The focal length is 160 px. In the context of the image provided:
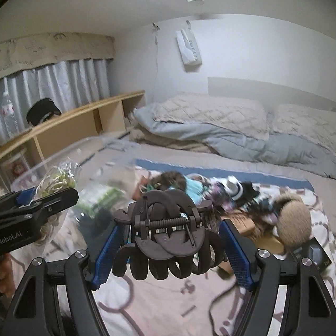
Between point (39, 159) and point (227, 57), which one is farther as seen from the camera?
point (227, 57)

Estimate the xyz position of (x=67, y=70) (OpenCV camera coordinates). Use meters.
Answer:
(-0.736, -0.730, 0.857)

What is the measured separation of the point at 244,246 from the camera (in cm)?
7.8

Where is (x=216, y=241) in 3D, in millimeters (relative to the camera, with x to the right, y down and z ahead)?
(35, 53, 106)

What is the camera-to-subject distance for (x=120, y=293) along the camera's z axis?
26.4 centimetres

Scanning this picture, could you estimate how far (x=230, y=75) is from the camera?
1.019m

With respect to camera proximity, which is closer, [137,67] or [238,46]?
[238,46]

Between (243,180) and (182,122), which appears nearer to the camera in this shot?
(243,180)

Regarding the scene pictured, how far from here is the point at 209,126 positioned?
0.827 m

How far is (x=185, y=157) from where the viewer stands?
835 mm

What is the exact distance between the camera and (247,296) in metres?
0.229

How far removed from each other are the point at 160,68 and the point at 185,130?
2.394 ft

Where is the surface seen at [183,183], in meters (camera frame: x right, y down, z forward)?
(0.042, 0.042, 0.435)

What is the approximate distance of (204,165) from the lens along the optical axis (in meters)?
0.754

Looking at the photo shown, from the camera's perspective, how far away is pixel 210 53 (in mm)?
986

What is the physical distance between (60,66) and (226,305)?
1460 mm

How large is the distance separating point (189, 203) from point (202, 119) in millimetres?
820

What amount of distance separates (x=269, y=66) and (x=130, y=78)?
118.4 centimetres

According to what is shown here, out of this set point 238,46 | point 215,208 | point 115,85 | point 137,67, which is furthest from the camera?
point 115,85

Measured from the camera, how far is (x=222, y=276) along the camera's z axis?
28.9cm

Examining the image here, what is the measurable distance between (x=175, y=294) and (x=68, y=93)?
1277 millimetres

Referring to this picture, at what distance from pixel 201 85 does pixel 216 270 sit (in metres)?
1.233

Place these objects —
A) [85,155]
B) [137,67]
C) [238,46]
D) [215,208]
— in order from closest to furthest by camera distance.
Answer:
[215,208] < [85,155] < [238,46] < [137,67]
